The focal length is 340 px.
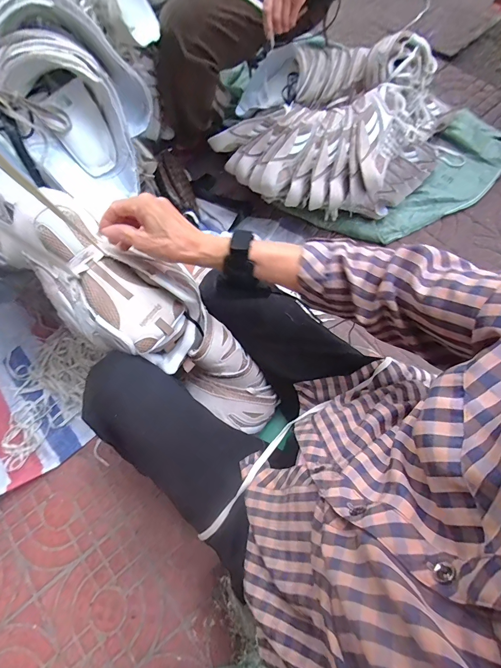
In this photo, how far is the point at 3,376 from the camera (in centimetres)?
96.1

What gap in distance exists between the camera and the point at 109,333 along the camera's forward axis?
0.41m

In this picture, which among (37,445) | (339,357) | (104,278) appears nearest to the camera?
(104,278)

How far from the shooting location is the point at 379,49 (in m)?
0.75

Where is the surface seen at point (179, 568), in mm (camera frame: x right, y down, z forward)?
(-159, 526, 760)

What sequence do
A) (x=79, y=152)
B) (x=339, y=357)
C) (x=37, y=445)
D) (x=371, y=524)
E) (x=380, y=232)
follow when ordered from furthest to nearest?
(x=380, y=232), (x=37, y=445), (x=79, y=152), (x=339, y=357), (x=371, y=524)

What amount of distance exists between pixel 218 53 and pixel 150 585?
1.25 meters

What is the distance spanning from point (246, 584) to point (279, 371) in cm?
25.6

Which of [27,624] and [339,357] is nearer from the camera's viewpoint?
[339,357]

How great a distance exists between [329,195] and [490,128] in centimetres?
63.8

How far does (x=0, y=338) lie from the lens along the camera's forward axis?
94.7 cm

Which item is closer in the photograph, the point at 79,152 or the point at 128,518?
the point at 79,152

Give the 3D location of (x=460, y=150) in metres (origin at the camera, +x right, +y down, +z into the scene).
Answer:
(0.640, -0.560, 1.032)

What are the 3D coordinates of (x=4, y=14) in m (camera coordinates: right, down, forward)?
(-0.371, -0.483, 0.512)

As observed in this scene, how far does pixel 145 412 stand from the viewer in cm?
43.2

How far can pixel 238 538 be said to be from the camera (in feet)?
1.27

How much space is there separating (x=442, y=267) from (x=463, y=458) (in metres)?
0.18

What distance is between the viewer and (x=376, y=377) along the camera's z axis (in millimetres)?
442

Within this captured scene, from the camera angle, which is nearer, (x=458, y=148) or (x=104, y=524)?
(x=104, y=524)

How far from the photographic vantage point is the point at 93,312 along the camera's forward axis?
400mm

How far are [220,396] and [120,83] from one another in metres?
0.56

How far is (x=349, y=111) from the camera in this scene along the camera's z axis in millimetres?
782

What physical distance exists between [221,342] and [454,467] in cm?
32.6
